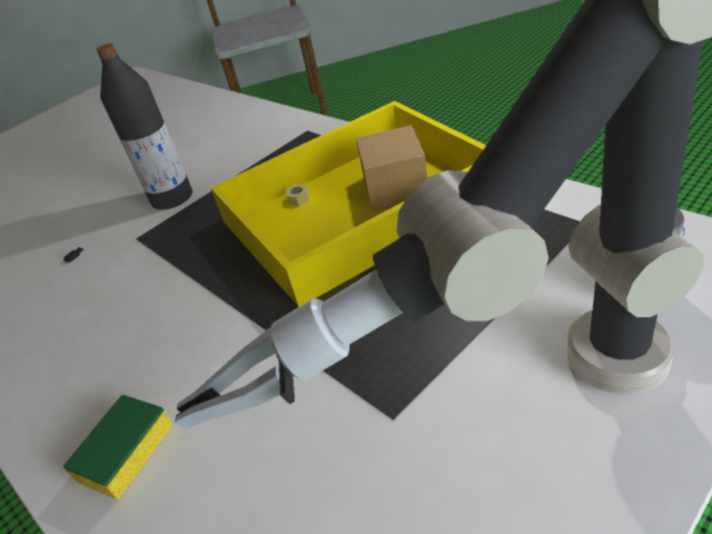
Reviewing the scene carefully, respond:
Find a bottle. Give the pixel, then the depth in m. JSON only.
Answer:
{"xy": [142, 131], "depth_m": 1.070}

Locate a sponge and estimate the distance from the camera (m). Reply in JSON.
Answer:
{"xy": [118, 446], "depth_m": 0.711}

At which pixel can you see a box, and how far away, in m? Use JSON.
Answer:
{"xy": [391, 165], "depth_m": 0.987}

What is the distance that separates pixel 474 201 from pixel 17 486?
668mm

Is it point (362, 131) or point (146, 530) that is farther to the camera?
point (362, 131)

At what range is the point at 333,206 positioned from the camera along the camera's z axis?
3.513 feet

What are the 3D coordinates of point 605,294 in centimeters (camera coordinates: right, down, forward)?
(26.2, 2.9, 64.2)

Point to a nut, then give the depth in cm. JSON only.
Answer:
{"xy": [297, 195], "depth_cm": 108.1}

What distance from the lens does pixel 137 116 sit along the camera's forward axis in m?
1.05

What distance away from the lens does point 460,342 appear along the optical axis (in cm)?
78.8

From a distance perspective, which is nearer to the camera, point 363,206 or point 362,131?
point 363,206

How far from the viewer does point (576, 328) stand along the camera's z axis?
73.1cm

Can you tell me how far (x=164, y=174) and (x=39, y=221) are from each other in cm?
32.1

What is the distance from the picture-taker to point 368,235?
2.943 ft

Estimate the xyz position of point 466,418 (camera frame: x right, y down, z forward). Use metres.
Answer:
(0.128, 0.176, 0.703)

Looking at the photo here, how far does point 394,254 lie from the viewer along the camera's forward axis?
0.48m

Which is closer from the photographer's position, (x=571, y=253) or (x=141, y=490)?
(x=571, y=253)

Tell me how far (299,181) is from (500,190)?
72.8 cm

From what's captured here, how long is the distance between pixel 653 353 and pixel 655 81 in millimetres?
337

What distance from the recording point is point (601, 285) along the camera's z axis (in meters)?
0.63

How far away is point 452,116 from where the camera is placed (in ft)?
8.99
